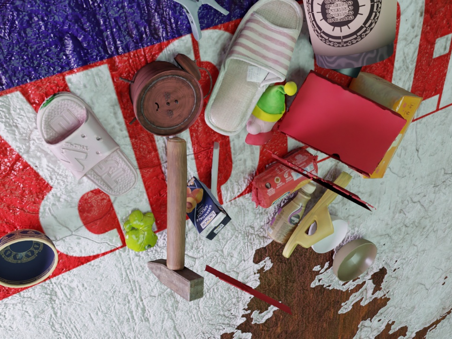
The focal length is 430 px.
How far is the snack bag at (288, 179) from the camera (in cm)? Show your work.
Opposite edges: (252, 196), (317, 156)
Real span ≈ 17.2 cm
Span in pixels = √((317 - 252)² + (196 - 156)²) = 76 px
Depth = focal length × real span / span in pixels = 430 × 17.2 / 76 = 97.3 cm
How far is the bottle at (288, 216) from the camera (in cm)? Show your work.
Opposite edges: (310, 182), (273, 240)
Real span ≈ 16.9 cm
Span in pixels = √((310 - 273)² + (240 - 182)²) = 69 px
Depth = focal length × real span / span in pixels = 430 × 16.9 / 69 = 105.3 cm
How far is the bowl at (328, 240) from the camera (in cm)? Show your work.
Opposite edges: (308, 232), (347, 232)
Real span ≈ 10.7 cm
Span in pixels = 347 - 308 = 39 px
Depth = focal length × real span / span in pixels = 430 × 10.7 / 39 = 118.0 cm
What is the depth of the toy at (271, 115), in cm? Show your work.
Opposite edges: (289, 81), (254, 145)
Real span ≈ 14.0 cm
Span in pixels = √((289 - 254)² + (145 - 81)²) = 73 px
Depth = focal length × real span / span in pixels = 430 × 14.0 / 73 = 82.5 cm
